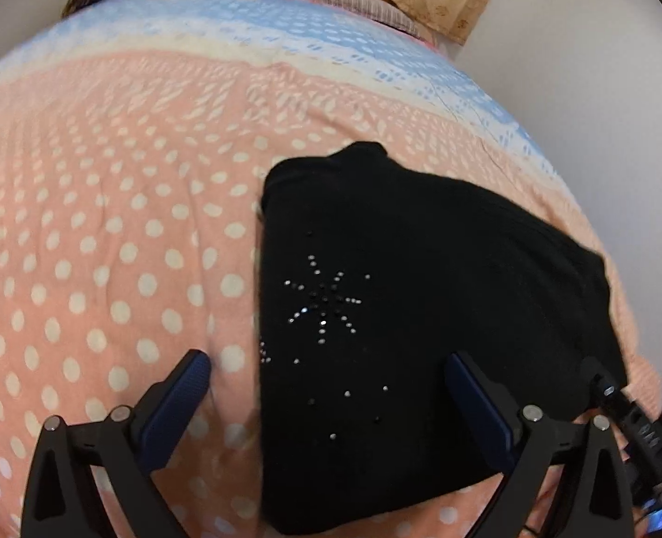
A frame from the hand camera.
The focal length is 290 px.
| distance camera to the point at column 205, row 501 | 2.9 inches. |
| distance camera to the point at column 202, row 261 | 4.9 inches. |
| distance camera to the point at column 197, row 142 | 6.7 inches. |
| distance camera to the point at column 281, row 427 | 3.4 inches. |
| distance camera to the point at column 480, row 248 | 5.4 inches. |
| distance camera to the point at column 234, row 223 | 5.4 inches. |
